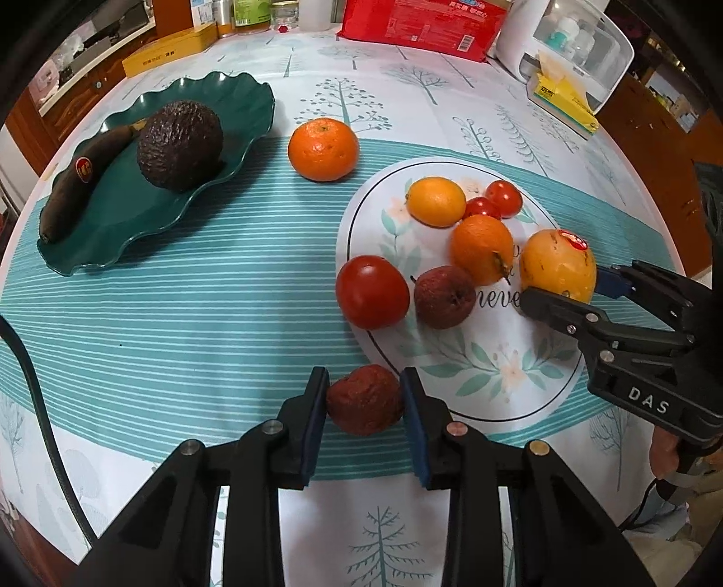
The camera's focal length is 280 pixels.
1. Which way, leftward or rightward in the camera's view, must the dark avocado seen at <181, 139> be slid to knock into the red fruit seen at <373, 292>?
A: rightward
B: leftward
A
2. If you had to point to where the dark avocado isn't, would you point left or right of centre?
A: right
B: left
A
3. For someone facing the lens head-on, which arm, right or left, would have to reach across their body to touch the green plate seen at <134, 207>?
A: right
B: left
B
